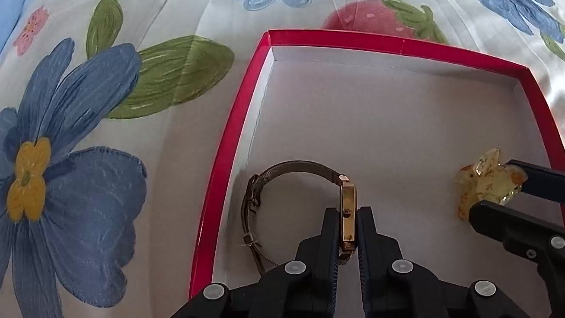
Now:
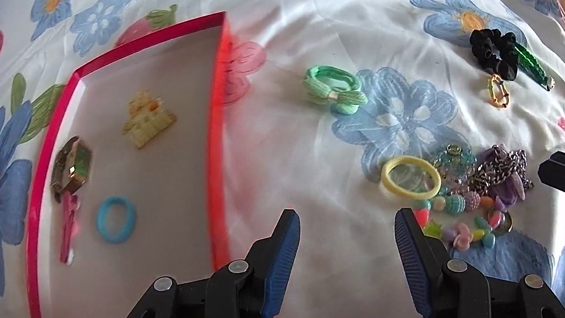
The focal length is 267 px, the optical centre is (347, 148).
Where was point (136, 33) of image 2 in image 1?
[374, 19]
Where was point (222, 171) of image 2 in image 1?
hidden
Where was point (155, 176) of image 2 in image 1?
[494, 262]
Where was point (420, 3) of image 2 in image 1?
out of view
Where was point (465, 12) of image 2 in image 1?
out of view
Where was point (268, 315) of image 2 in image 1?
on the gripper
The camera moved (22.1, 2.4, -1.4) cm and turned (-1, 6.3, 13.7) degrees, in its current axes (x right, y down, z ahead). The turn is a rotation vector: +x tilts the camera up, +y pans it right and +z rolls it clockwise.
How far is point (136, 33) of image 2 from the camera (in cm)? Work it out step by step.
Match in image 1: (374, 19)
Lens distortion: too large to triangulate
Estimated depth: about 21.6 cm
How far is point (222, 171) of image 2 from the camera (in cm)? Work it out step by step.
Match in image 1: hidden, so can't triangulate
Estimated depth: about 15.9 cm
